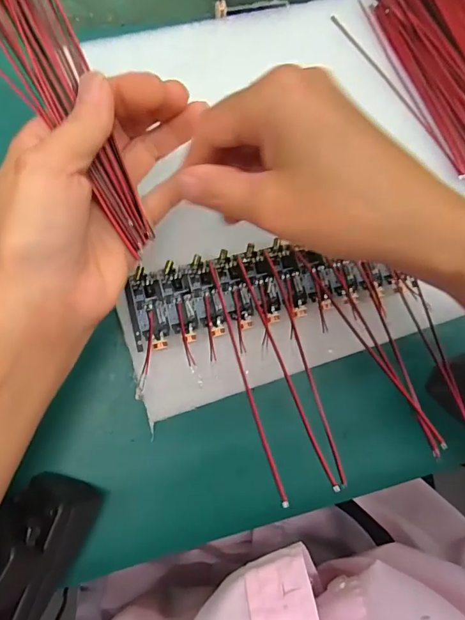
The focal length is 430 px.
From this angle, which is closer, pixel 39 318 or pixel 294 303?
pixel 39 318

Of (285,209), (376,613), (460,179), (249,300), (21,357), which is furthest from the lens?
(460,179)

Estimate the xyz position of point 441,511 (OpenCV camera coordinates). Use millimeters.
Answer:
(198, 190, 408)

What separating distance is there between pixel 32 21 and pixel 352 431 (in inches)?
9.90

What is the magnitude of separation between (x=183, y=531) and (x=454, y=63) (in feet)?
1.087

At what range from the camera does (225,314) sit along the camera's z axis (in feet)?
0.779

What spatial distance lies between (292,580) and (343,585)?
1.21 inches

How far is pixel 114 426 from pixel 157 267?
9.0 centimetres

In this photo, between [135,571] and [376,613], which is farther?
[135,571]

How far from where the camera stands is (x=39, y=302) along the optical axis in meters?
0.162

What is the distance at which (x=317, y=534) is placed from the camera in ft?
1.132

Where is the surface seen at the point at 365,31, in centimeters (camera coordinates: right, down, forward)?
(8.5, -17.9, 27.7)

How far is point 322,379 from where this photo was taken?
25.3 centimetres

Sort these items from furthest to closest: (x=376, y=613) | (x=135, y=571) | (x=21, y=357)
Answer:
(x=135, y=571)
(x=376, y=613)
(x=21, y=357)

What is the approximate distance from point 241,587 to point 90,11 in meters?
0.334

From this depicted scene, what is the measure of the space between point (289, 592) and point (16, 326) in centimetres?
16.4

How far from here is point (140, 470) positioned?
0.236 metres

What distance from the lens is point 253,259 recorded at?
9.62 inches

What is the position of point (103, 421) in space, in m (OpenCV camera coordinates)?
(-0.071, 0.061, 0.237)

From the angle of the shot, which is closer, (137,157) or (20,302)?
(20,302)

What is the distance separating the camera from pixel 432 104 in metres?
0.276

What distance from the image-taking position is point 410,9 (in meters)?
0.278

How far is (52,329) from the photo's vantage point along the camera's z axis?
170mm
